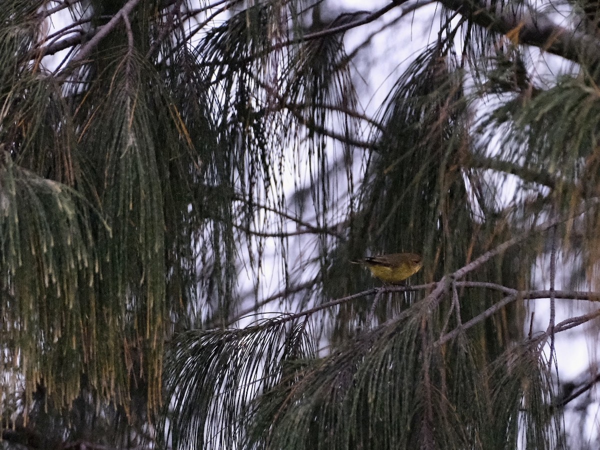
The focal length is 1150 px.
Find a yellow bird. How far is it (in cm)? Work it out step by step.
Pixel: (392, 266)
Opposite edges: (351, 262), (422, 265)
Size in pixels = √((422 − 351)² + (265 − 262)²) = 71 px
Physical size ≈ 11.2 cm
Depth = focal length × physical size ÷ size in pixels = 1150 × 11.2 ÷ 71 = 181.4 cm
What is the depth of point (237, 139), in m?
1.65
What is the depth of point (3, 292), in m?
1.17
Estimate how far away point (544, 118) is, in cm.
116.6
